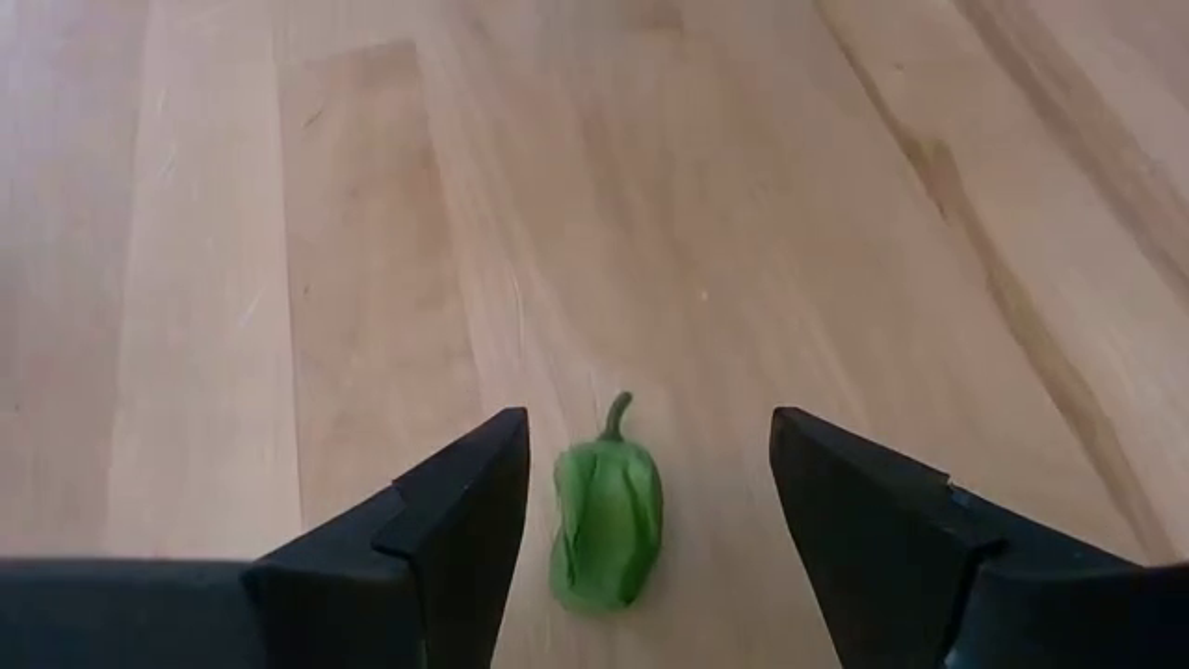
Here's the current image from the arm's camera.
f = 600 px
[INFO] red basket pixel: not in the image
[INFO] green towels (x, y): green towels not visible
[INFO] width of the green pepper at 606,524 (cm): 2.2
